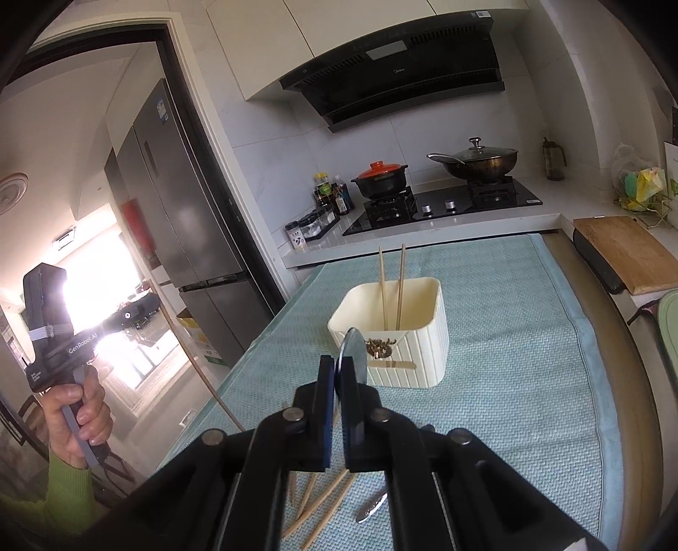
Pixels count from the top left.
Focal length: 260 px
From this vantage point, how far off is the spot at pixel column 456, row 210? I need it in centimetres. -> approximately 80.3cm
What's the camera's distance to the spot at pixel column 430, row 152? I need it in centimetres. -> approximately 108.1cm
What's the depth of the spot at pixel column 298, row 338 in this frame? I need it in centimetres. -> approximately 62.5cm
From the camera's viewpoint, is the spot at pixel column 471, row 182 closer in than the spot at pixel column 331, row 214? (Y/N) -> Y
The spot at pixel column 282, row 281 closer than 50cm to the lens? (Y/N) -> N
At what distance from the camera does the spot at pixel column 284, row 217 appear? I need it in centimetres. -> approximately 109.3cm
